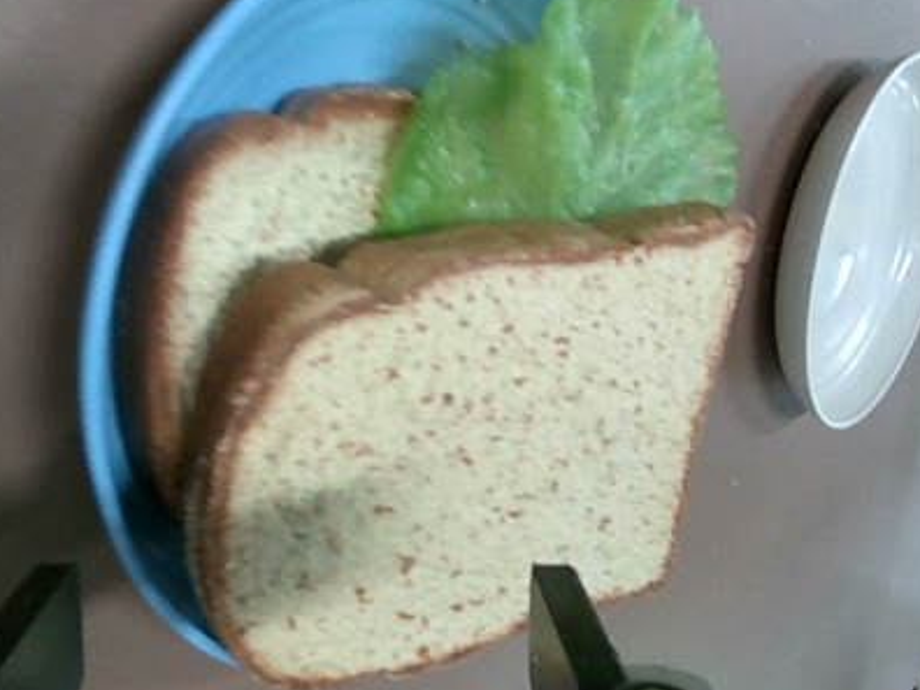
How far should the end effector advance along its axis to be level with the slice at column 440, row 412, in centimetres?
3.8
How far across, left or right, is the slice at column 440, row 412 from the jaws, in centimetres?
right 2.7
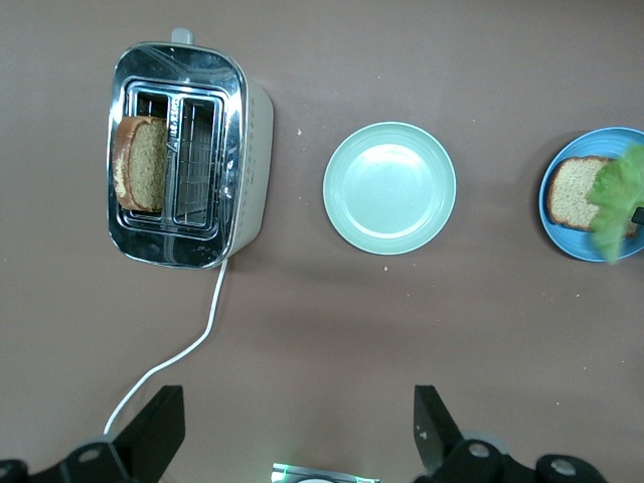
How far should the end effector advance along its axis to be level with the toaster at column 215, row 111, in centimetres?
27.5
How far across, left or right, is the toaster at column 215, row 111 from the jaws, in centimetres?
left 10.9
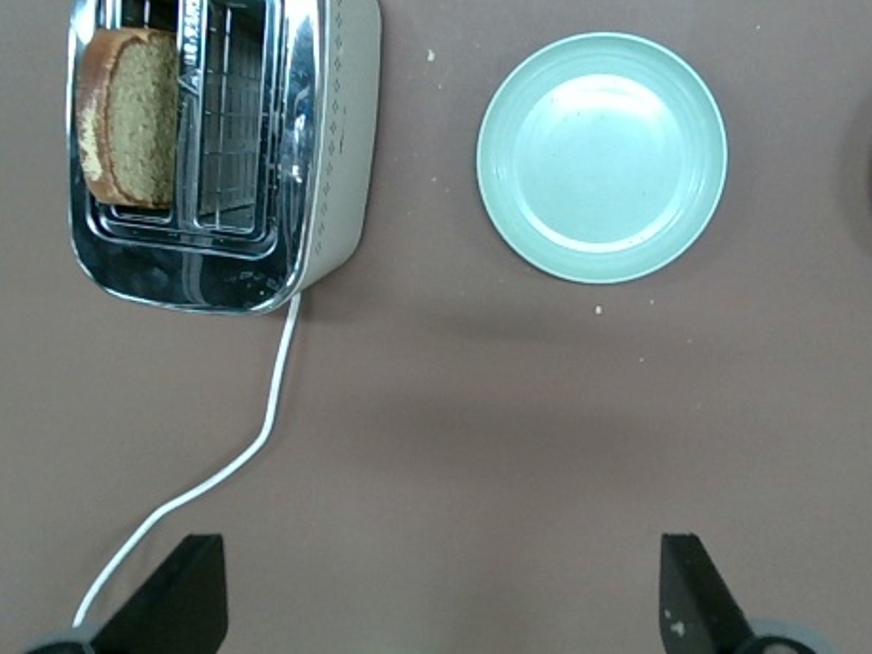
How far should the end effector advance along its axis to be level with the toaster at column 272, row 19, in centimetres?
27.7
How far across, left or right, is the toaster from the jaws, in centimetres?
left 11.8
